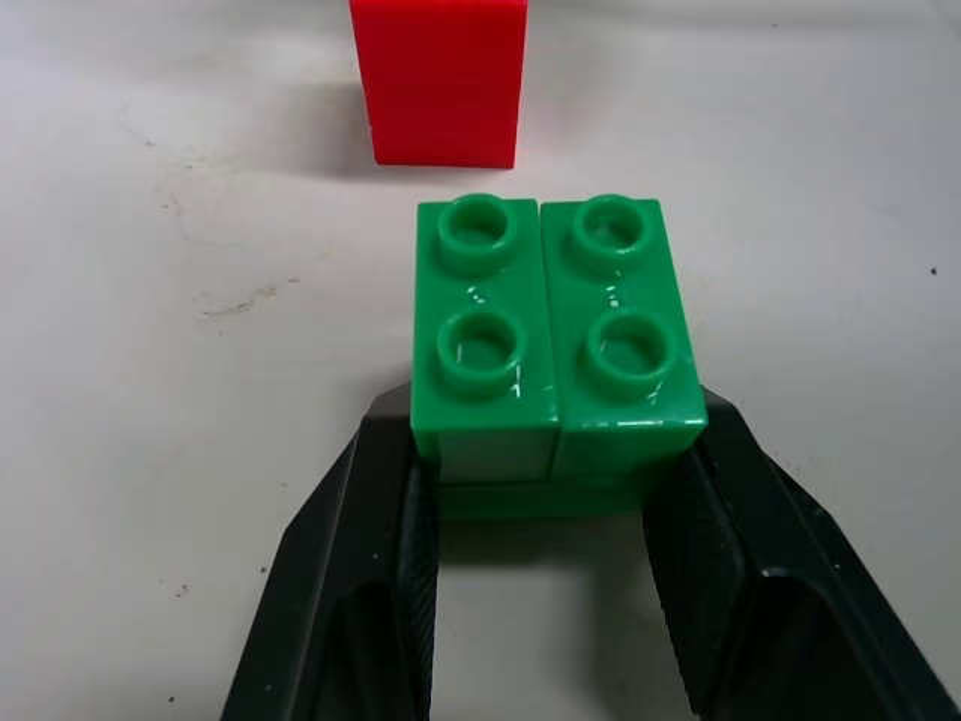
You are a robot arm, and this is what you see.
[INFO] the green cube @ 485,389 width estimate: 1.7 centimeters
[INFO] longest extent of the green cube @ 485,389: 3.8 centimeters
[INFO] depth reading for the green cube @ 485,389: 6.7 centimeters
